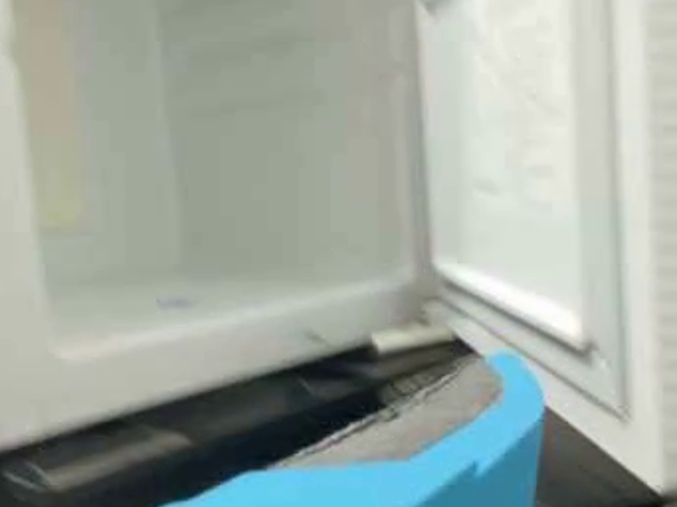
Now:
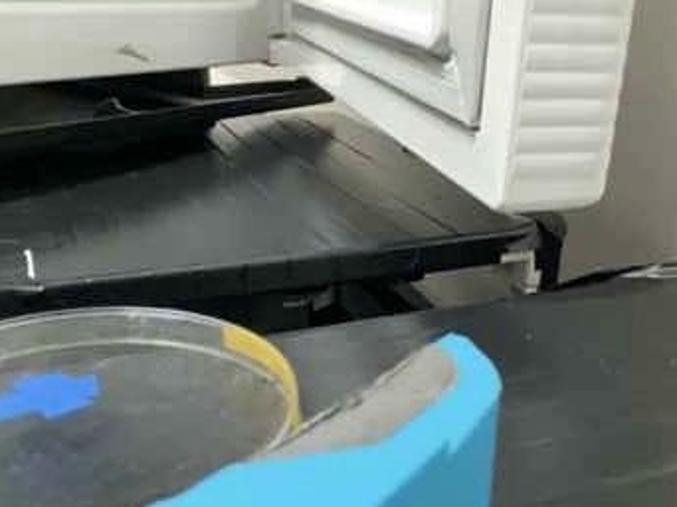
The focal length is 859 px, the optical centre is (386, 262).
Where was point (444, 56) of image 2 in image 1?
[592, 354]
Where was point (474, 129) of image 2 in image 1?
[627, 418]
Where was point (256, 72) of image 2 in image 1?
[414, 333]
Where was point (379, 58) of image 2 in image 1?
[531, 340]
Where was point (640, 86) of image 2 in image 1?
out of view
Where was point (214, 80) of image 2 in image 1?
[380, 344]
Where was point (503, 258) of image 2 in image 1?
out of view
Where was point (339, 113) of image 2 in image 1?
hidden
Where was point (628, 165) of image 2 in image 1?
out of view
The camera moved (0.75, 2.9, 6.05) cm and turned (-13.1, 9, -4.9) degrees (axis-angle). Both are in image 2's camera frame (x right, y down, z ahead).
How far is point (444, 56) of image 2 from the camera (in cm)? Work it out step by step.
Match in image 1: (592, 354)
Lens distortion: small
With the camera's turn undone = (592, 354) rotated by (13.1, -9, 4.9) degrees = (453, 168)
Disparity in y = 168 - 56 = 112 px
Pixels from centre = 168 - 262 = -94 px
Depth = (focal length * move down - pixels from centre * move ahead) / disparity = (859 * 2.9 - (-94) * 6.05) / 112 = (2491.1 - (-568.7)) / 112 = 3059.8 / 112 = 27.3 cm
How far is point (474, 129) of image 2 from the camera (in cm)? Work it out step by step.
Match in image 1: (627, 418)
Lens distortion: small
With the camera's turn undone = (627, 418) rotated by (13.1, -9, 4.9) degrees = (478, 231)
Disparity in y = 231 - 129 = 102 px
Pixels from centre = 231 - 262 = -31 px
Depth = (focal length * move down - pixels from centre * move ahead) / disparity = (859 * 2.9 - (-31) * 6.05) / 102 = (2491.1 - (-187.55)) / 102 = 2678.65 / 102 = 26.3 cm
